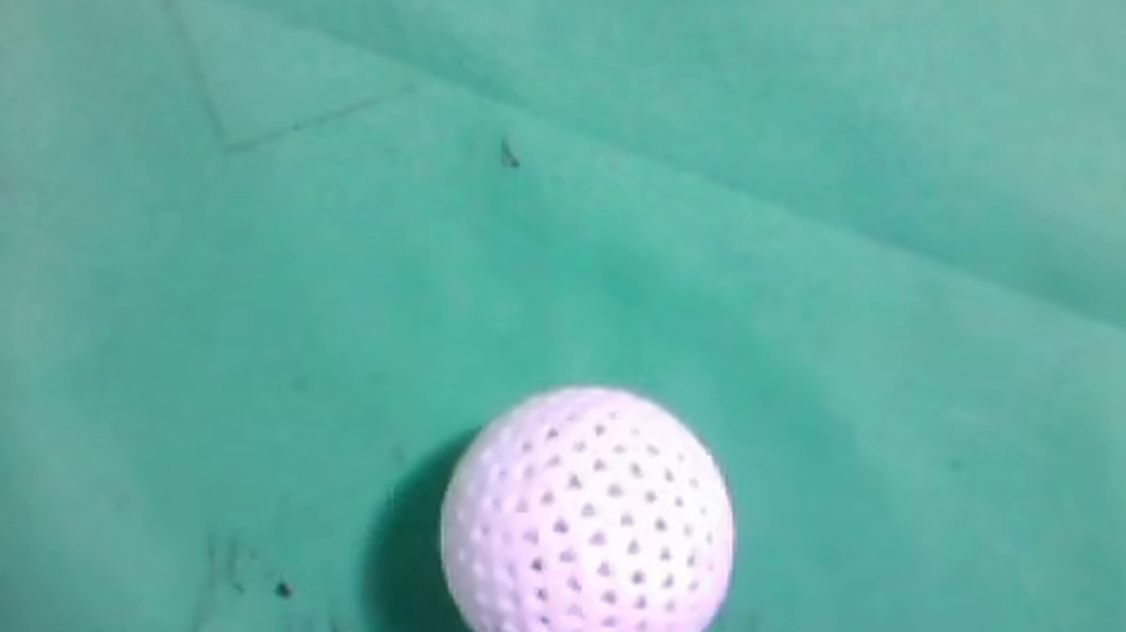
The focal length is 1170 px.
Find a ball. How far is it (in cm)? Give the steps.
Position in the image: (590, 521)
Edges: (442, 536), (733, 536)
Size in pixels = 733 - 442 = 291 px
Physical size ≈ 3.8 cm
Distance from the camera = focal length × physical size / size in pixels = 1170 × 3.8 / 291 = 15.3 cm
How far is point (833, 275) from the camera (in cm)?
17.7
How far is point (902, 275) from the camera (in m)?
0.177
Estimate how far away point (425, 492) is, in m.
0.180
